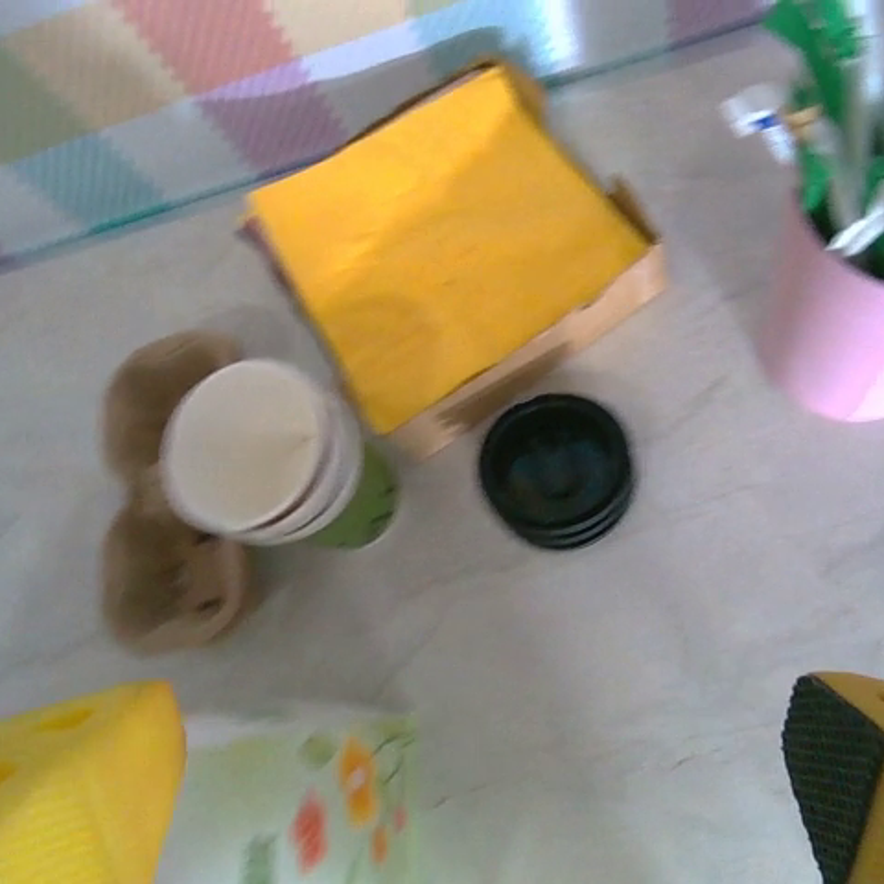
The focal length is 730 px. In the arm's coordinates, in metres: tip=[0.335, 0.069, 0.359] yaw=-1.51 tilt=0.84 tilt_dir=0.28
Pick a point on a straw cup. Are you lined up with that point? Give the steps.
Straw cup: at (860, 332)
Spot straight below the gripper: (633, 709)
Offset right in the picture ≈ 0.120 m
Offset up in the picture ≈ 0.157 m
Picture right, in the arm's axes = (cos(yaw), sin(yaw)) = (cos(-1.51), sin(-1.51)) = (0.061, -0.998)
Picture up, in the arm's axes = (-sin(yaw), cos(yaw)) = (0.998, 0.061)
Move = offset right × picture right + offset up × picture up = 0.120 × (0.061, -0.998) + 0.157 × (0.998, 0.061) = (0.164, -0.110) m
New position = tip + move = (0.335, 0.069) + (0.164, -0.110) = (0.499, -0.041) m
Distance to move = √(0.164² + (-0.110)²) = 0.197 m
Lined up (within 0.02 m)? 0.197 ≥ 0.02, so no
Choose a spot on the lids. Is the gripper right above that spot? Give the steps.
Lids: at (557, 470)
Spot straight below the gripper: (633, 709)
Offset right in the picture ≈ -0.032 m
Offset up in the picture ≈ 0.133 m
Picture right, in the arm's axes = (cos(yaw), sin(yaw)) = (cos(-1.51), sin(-1.51)) = (0.061, -0.998)
Picture up, in the arm's axes = (-sin(yaw), cos(yaw)) = (0.998, 0.061)
Move = offset right × picture right + offset up × picture up = -0.032 × (0.061, -0.998) + 0.133 × (0.998, 0.061) = (0.131, 0.040) m
New position = tip + move = (0.335, 0.069) + (0.131, 0.040) = (0.466, 0.109) m
Distance to move = √(0.131² + 0.040²) = 0.137 m
Lined up (within 0.02 m)? 0.137 ≥ 0.02, so no
